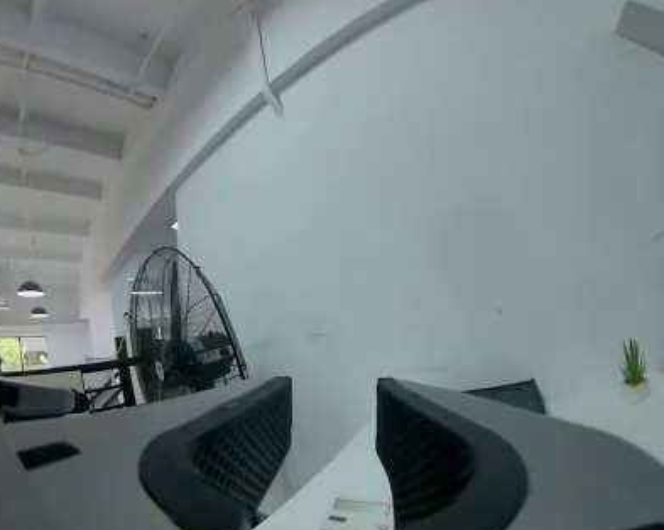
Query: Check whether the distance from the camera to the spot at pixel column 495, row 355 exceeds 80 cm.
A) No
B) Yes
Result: A
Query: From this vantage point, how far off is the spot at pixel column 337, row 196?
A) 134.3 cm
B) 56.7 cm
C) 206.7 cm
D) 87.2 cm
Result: D
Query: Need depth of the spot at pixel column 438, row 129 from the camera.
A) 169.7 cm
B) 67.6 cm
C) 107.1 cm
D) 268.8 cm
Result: B
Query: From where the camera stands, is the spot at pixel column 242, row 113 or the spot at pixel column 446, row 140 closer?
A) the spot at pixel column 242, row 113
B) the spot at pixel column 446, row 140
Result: B
